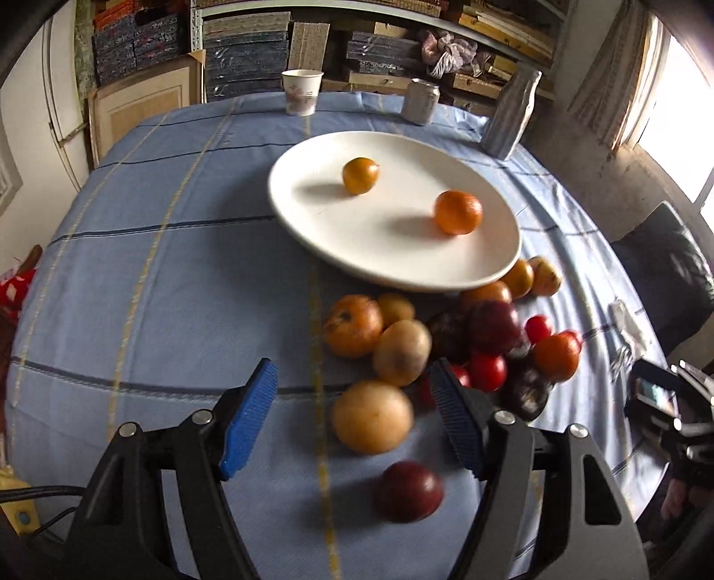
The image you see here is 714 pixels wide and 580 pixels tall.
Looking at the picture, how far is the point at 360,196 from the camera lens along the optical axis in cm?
27.1

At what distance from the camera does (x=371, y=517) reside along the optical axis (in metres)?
0.12

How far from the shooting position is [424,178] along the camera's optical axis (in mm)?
316

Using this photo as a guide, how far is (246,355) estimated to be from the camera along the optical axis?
174 millimetres

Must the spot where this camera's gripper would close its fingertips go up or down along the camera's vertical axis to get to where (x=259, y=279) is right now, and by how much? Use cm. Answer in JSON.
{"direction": "up", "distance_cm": 4.7}

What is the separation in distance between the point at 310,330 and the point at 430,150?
28.3cm

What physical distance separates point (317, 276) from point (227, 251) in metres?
0.09

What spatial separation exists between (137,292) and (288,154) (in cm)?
19.9

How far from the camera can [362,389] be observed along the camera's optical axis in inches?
5.84

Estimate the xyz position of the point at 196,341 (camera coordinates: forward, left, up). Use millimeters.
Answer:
(172, 113, -34)

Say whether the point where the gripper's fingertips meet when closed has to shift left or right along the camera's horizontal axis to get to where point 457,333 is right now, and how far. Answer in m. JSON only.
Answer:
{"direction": "right", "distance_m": 0.074}

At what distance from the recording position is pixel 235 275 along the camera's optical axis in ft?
0.68

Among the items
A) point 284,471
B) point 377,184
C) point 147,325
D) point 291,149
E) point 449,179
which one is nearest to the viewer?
point 284,471

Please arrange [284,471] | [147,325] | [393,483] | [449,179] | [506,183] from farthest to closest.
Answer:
1. [506,183]
2. [449,179]
3. [147,325]
4. [284,471]
5. [393,483]

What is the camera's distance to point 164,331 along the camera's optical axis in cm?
17.1

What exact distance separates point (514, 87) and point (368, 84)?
96.4cm

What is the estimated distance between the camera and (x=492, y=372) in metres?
0.17

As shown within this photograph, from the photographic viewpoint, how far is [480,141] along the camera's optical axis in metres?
0.44

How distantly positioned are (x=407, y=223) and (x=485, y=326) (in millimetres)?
136

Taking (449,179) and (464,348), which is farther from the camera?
(449,179)

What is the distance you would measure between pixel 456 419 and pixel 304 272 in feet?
0.55

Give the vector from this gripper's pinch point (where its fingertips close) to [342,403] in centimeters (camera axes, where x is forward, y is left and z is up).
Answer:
(1.5, 0.6, -2.7)

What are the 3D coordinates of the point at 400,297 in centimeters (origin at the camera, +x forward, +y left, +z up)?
(19.0, -3.2, -0.2)

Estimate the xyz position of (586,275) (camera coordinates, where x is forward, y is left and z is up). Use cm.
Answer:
(26.9, -31.2, 2.5)

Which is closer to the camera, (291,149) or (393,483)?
(393,483)

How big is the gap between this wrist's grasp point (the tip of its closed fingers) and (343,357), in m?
0.05

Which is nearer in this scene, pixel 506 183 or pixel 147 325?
pixel 147 325
